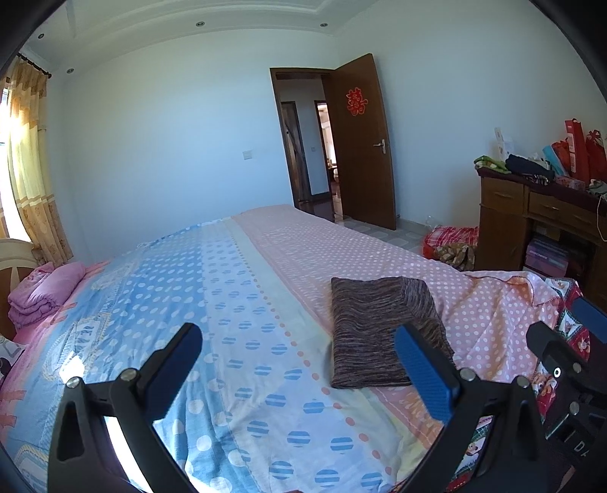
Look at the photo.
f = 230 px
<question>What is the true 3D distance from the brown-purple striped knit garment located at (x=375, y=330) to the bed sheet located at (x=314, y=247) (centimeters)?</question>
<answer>47.2 cm</answer>
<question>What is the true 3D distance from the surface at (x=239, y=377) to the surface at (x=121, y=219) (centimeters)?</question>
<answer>236.0 cm</answer>
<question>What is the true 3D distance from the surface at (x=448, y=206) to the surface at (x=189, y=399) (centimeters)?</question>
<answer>222.3 cm</answer>
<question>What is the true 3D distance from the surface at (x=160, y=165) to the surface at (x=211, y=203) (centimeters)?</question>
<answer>69.4 cm</answer>
